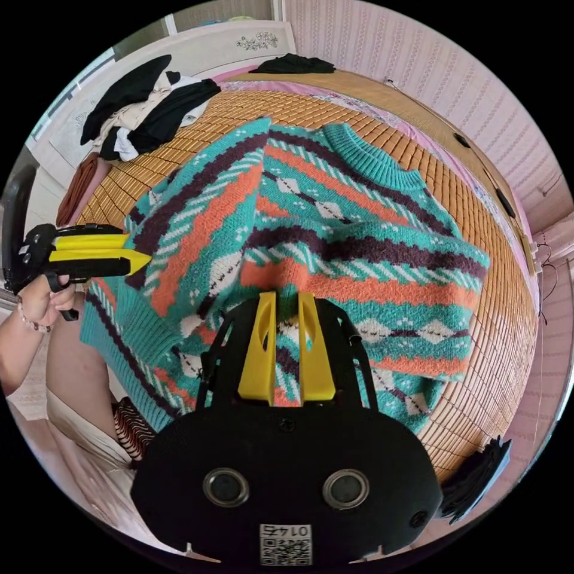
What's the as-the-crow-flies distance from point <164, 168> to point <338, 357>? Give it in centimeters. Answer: 45
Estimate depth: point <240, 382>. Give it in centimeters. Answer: 6
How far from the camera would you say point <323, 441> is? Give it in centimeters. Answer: 4
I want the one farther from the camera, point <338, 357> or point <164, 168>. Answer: point <164, 168>
